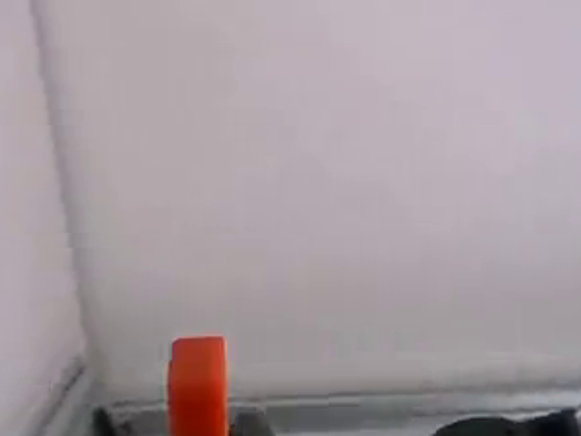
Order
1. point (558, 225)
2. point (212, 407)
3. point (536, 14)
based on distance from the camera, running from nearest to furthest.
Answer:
1. point (212, 407)
2. point (536, 14)
3. point (558, 225)

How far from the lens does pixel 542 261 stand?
973 mm

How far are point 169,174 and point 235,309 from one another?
197mm

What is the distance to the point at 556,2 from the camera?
2.915ft

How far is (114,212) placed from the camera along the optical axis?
970 millimetres

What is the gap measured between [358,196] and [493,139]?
0.173 metres

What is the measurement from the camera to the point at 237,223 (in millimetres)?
969

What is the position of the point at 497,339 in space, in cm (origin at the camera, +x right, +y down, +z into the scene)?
(26.0, 15.2, 100.3)

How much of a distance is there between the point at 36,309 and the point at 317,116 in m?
0.403

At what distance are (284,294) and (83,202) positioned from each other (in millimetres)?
285

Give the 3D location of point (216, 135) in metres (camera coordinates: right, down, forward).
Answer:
(-0.094, -0.102, 0.940)

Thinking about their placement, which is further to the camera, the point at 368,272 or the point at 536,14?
the point at 368,272

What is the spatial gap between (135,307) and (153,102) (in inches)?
10.77

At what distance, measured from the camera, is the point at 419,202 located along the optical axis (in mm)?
956

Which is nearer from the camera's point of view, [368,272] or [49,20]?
[49,20]

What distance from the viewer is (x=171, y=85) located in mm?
925

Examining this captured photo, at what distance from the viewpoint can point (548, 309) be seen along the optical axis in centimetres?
99.1

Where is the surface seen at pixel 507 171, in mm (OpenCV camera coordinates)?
(258, -58, 943)

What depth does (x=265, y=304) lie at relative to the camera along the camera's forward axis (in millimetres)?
997

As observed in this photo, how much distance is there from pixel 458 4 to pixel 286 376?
0.515 meters

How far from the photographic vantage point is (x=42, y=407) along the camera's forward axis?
0.854 m

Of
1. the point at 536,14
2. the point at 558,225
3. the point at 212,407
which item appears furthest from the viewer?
the point at 558,225
